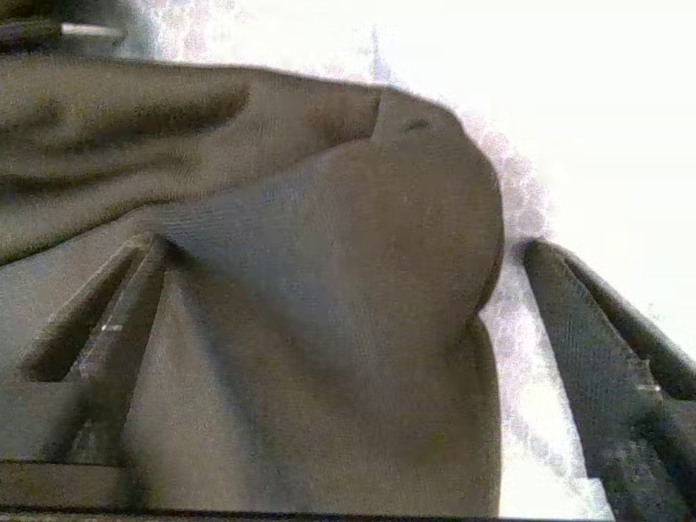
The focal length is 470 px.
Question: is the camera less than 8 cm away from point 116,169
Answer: no

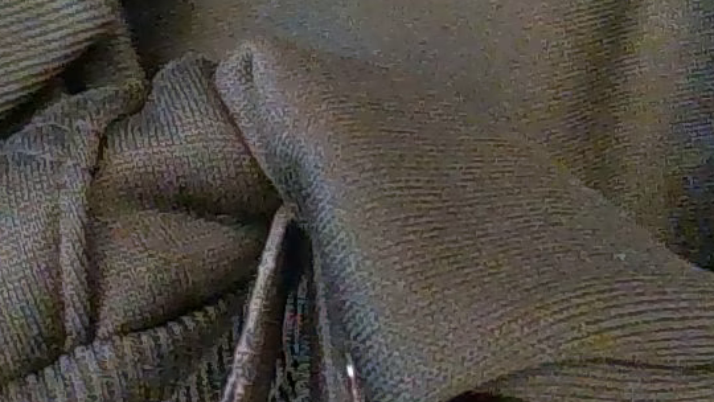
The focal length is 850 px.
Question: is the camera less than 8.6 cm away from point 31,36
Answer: no

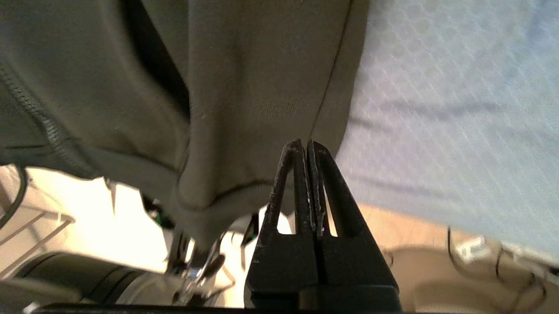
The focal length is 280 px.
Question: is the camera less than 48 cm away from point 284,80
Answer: yes

